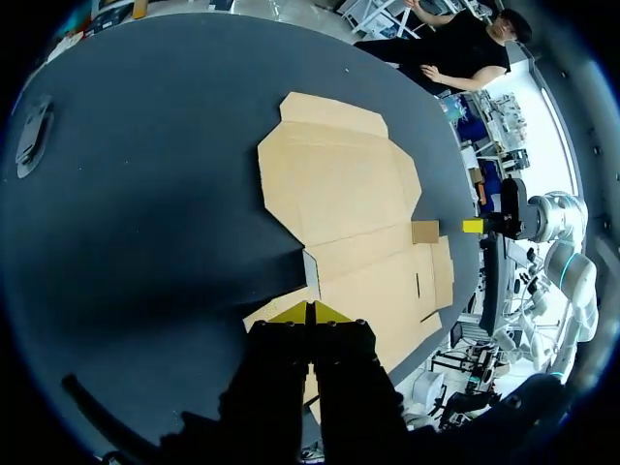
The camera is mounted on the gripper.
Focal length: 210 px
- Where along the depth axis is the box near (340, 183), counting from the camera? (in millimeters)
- The camera sees the box near (340, 183) at a depth of 227 mm.
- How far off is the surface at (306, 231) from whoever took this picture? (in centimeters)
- From the viewpoint of this photo, the surface at (306, 231) is 19.7 cm away.
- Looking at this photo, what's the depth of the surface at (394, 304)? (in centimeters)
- The surface at (394, 304) lies at roughly 25.7 cm from the camera.
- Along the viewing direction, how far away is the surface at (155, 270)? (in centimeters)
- In camera coordinates, the surface at (155, 270) has a depth of 12.7 cm.
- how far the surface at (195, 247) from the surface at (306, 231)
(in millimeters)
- A straight line from the surface at (195, 247) to the surface at (306, 231) would be 104 mm long.
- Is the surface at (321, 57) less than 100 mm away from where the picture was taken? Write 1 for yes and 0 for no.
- 0
